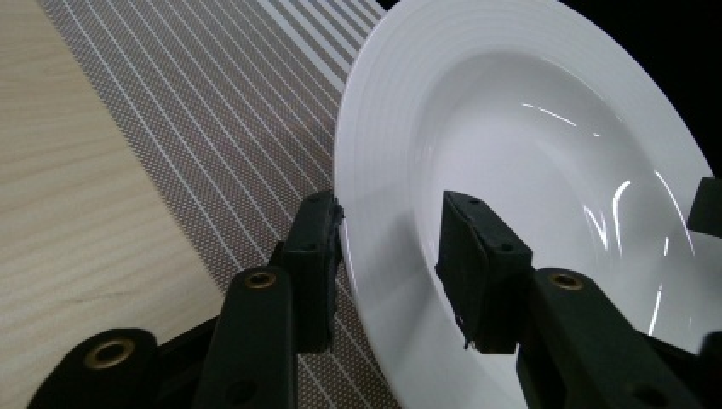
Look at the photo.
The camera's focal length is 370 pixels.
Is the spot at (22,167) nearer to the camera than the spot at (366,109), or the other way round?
the spot at (366,109)

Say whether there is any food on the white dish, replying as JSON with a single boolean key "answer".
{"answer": false}

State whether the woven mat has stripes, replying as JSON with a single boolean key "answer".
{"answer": true}

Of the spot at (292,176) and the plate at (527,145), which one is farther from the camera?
the spot at (292,176)

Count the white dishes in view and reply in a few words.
One white dish

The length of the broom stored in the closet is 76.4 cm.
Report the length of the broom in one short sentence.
The broom is 76.4 cm long.

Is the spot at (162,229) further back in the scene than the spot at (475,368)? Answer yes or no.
yes

